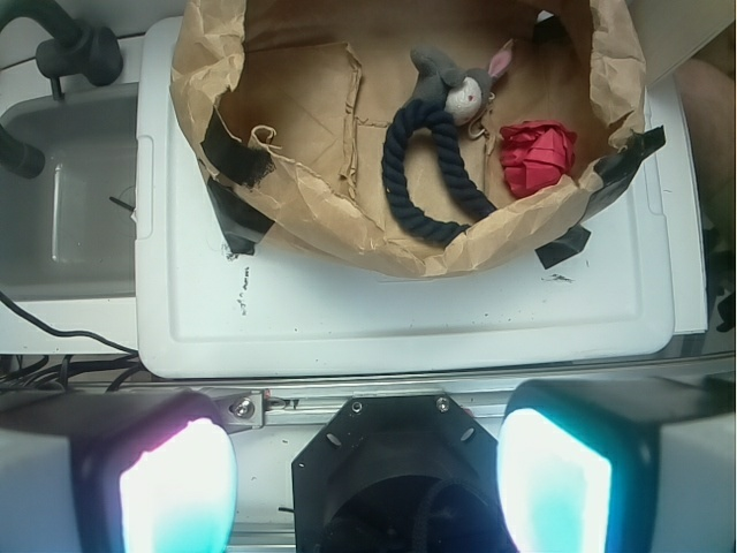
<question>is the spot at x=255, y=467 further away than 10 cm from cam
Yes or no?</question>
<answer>Yes</answer>
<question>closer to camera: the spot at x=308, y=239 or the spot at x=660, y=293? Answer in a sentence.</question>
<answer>Comparing the spot at x=308, y=239 with the spot at x=660, y=293, the nearer to the camera is the spot at x=308, y=239.</answer>
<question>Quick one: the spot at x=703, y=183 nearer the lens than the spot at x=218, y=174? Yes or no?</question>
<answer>No</answer>
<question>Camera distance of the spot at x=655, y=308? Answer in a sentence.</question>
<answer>The estimated depth of the spot at x=655, y=308 from the camera is 27.4 cm.</answer>
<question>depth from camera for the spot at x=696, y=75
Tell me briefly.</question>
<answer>The spot at x=696, y=75 is at a depth of 28.1 cm.</answer>
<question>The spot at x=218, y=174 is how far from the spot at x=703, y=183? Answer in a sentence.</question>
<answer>Between the spot at x=703, y=183 and the spot at x=218, y=174, the distance is 36.7 cm.</answer>
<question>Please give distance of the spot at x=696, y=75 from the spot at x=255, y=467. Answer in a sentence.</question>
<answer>The real-world distance between the spot at x=696, y=75 and the spot at x=255, y=467 is approximately 48.5 cm.</answer>
